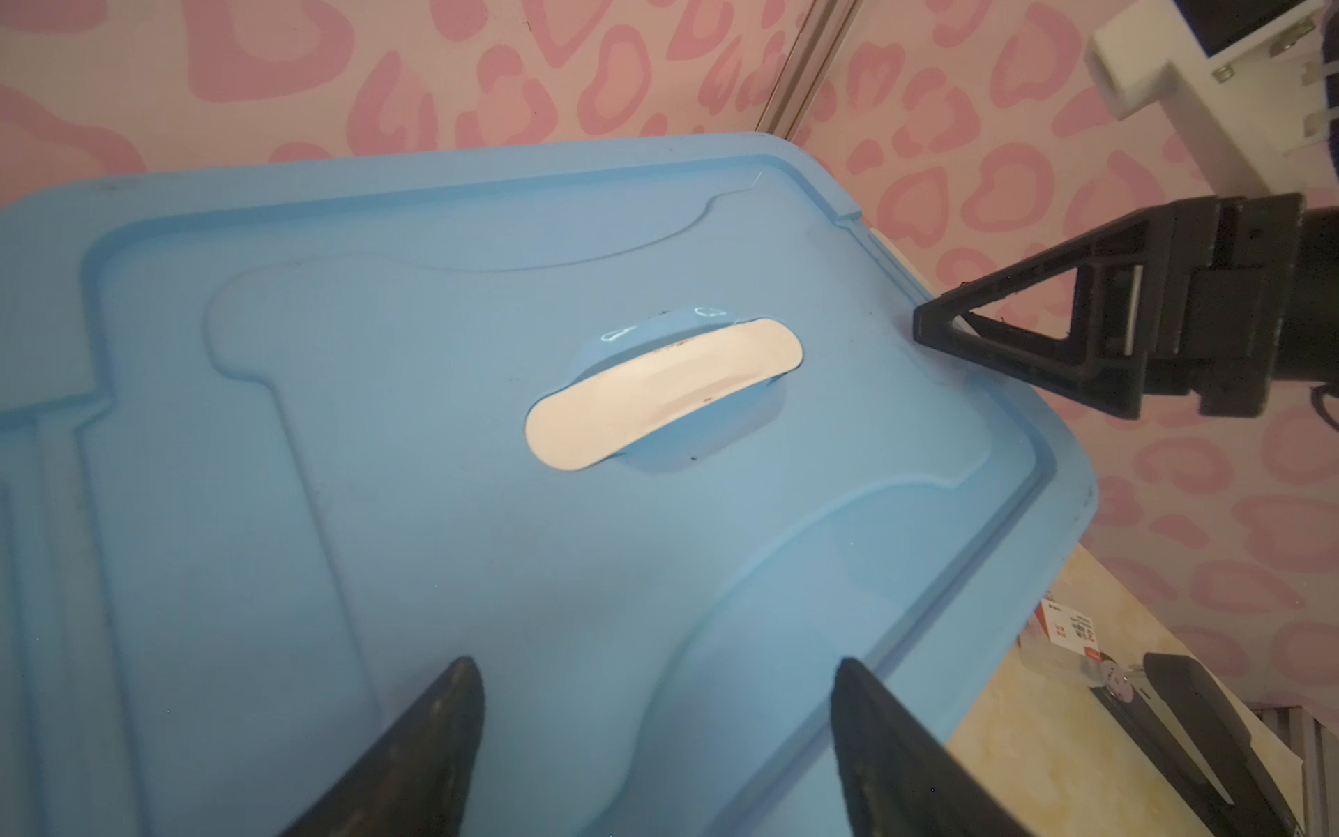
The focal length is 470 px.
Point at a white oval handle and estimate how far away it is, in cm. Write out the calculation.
Pixel: (625, 402)
Endpoints: (645, 353), (676, 419)
Apparent size = sqrt((676 - 645)^2 + (419 - 353)^2) = 73 px
True size ≈ 2.4 cm
Distance = focal length * true size / apparent size = 470 * 2.4 / 73 = 15.5 cm
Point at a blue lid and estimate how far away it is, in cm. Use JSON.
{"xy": [290, 521], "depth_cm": 10.5}
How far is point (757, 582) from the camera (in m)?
0.134
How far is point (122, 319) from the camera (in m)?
0.114
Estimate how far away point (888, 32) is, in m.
0.440
